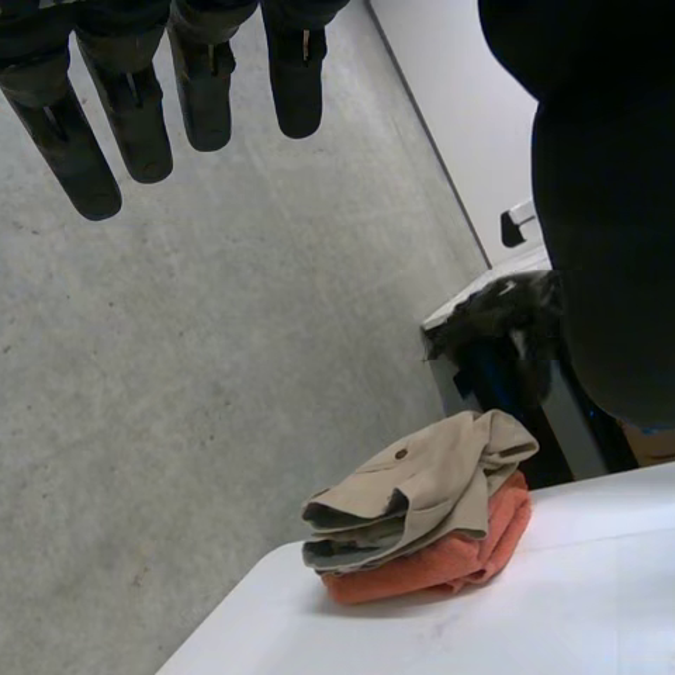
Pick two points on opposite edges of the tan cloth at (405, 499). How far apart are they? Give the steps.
Physical size ≈ 26.8 cm
Edges: (314, 534), (535, 451)
Apparent size = √((535 − 314)² + (534 − 451)²) = 236 px
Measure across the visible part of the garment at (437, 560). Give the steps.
Physical size ≈ 21.2 cm
Edges: (359, 602), (530, 511)
Apparent size = √((530 − 359)² + (602 − 511)²) = 194 px
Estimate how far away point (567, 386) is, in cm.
158.2
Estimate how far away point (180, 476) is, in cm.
82.6
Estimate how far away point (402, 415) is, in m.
1.45
